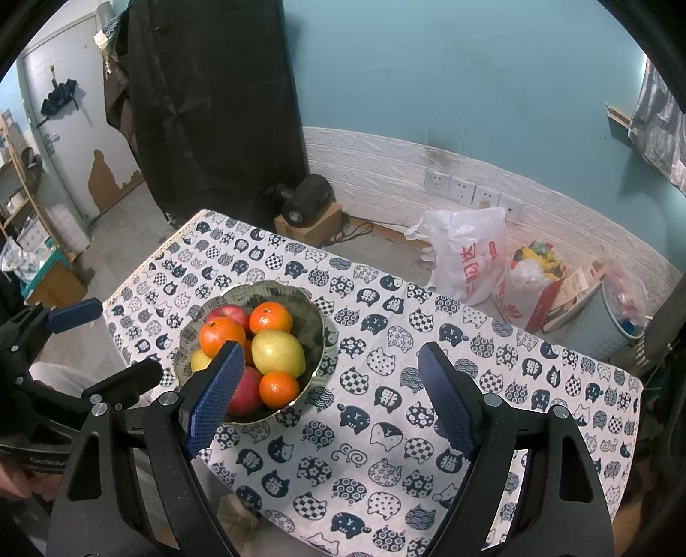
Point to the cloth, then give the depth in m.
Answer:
[471, 342], 0.357 m

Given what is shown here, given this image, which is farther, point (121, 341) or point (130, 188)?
point (130, 188)

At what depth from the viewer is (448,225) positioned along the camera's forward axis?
71.7cm

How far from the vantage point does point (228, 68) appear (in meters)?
0.546

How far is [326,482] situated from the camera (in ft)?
0.833

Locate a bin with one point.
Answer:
(600, 317)

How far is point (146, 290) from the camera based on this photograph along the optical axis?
51.0 centimetres

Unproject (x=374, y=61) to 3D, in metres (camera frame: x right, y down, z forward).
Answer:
(0.130, -0.651, 0.590)

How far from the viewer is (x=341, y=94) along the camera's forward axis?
736 mm

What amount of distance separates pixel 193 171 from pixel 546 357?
3.108 feet

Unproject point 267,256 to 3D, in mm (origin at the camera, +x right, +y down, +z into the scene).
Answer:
(-132, -44, 531)

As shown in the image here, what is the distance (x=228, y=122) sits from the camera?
65.6cm

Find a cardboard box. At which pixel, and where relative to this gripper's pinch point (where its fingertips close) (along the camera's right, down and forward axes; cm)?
(319,229), offset (-4.8, -22.5, 89.3)

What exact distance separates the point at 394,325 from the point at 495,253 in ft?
1.757

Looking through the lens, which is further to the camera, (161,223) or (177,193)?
(161,223)

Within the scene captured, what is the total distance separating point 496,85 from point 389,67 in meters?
0.313

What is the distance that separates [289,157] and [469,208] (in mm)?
684

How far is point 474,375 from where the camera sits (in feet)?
1.089

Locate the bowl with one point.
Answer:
(317,334)

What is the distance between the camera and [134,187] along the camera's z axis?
1.952 meters
